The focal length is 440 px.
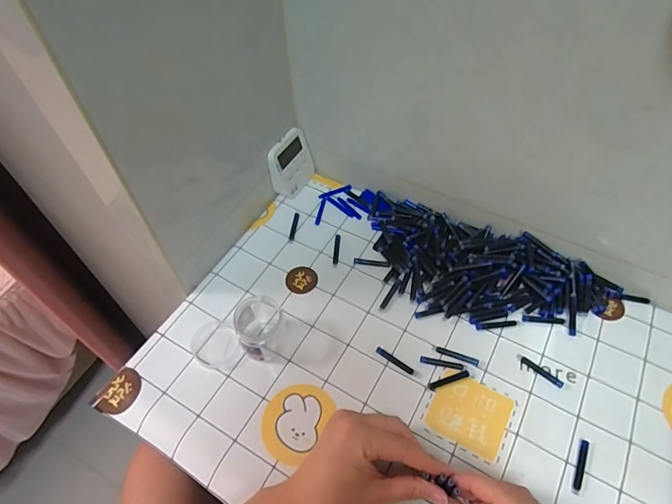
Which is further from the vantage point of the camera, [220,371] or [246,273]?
[246,273]

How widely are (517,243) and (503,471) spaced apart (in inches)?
10.52

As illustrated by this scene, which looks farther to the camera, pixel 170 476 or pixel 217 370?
pixel 170 476

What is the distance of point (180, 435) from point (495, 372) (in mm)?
338

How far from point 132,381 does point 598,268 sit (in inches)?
21.97

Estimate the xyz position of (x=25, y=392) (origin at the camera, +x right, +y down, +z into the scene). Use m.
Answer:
(-0.651, 0.294, 0.915)

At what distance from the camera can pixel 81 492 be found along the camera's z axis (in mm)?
1066

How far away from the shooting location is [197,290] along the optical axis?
54.4 cm

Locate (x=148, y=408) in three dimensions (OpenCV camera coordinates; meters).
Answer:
(-0.198, 0.165, 0.459)

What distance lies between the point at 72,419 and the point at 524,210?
4.005 feet

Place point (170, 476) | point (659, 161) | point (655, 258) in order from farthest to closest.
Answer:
point (170, 476)
point (655, 258)
point (659, 161)

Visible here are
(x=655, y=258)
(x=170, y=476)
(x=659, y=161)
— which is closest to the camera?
(x=659, y=161)

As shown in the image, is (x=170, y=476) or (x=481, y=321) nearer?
(x=481, y=321)

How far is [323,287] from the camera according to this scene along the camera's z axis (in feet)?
1.798

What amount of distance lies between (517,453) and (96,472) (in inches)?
41.87

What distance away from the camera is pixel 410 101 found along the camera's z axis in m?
0.539

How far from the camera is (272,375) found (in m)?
0.476

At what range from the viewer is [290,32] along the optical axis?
0.531m

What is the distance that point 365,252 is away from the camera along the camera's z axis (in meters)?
0.577

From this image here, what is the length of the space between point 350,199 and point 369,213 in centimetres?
4.1

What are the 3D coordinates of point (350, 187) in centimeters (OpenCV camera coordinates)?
(2.2, -9.6, 64.9)

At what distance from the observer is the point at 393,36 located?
1.625 ft

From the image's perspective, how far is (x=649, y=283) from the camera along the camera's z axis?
0.518 metres
